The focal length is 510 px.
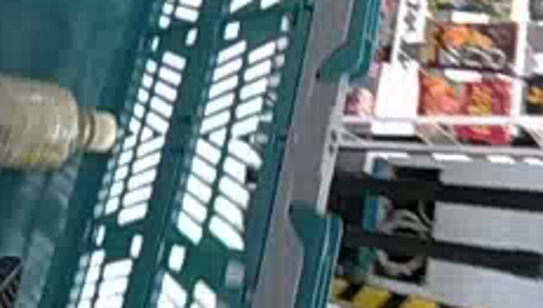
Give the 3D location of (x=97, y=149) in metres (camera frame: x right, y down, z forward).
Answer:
(-0.143, -0.004, 0.408)

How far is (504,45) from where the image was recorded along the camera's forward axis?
1.309 metres

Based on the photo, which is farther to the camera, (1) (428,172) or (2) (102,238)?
(1) (428,172)

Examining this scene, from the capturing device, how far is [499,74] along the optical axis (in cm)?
139.0

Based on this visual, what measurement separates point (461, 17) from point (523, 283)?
0.992 meters

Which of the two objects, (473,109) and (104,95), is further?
(473,109)

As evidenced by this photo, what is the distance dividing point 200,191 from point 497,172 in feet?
6.378

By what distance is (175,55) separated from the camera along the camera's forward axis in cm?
41.6

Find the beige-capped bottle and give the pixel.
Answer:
[15, 118]

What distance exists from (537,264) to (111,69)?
4.169 feet

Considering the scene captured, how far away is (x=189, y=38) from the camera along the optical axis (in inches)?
16.39

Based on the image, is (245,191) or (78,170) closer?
(245,191)

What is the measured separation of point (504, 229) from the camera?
1938mm

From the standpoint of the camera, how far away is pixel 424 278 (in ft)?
6.798

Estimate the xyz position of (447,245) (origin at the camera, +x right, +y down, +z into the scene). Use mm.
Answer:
(504, 262, 1542)

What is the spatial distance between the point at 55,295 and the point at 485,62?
1209mm

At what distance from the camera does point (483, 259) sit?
1464 mm

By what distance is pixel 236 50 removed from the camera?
14.61 inches
